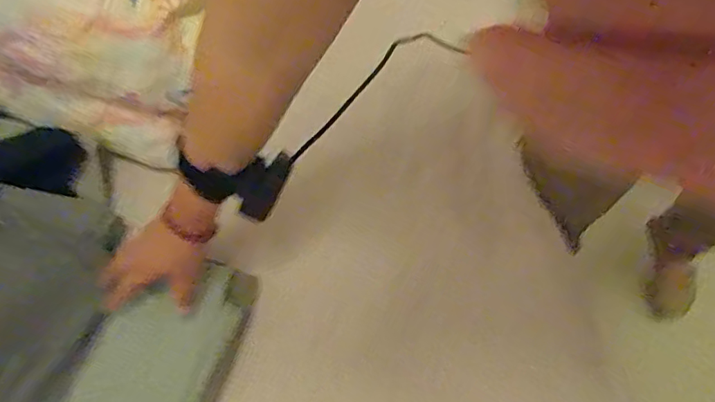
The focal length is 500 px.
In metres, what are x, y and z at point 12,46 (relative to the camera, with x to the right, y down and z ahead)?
(-0.374, -0.166, 0.552)

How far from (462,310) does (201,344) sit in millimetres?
336

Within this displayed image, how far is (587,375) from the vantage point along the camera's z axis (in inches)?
25.29

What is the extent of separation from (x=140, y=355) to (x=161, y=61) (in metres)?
0.33

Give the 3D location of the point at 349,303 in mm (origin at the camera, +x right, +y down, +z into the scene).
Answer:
(-11, 133, 639)

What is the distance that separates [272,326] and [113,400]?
19.0cm

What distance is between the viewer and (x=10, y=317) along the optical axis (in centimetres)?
54.9

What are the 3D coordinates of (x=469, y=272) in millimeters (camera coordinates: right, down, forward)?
(150, 98, 673)

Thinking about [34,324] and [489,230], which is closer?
[34,324]

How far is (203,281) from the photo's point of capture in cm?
56.1

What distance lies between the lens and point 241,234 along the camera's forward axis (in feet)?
1.92

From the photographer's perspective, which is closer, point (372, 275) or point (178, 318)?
point (178, 318)

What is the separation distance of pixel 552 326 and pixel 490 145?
0.25 meters

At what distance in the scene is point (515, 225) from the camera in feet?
2.25

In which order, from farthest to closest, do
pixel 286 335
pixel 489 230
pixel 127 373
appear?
pixel 489 230, pixel 286 335, pixel 127 373

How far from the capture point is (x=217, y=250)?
1.871ft

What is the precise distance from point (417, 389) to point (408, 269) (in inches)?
6.13

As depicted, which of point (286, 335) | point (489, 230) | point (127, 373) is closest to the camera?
point (127, 373)

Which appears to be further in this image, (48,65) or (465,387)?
(465,387)

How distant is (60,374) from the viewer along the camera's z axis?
1.752ft

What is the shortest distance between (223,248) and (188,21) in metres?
0.25

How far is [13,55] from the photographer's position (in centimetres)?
56.4

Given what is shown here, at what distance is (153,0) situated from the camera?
0.54 meters
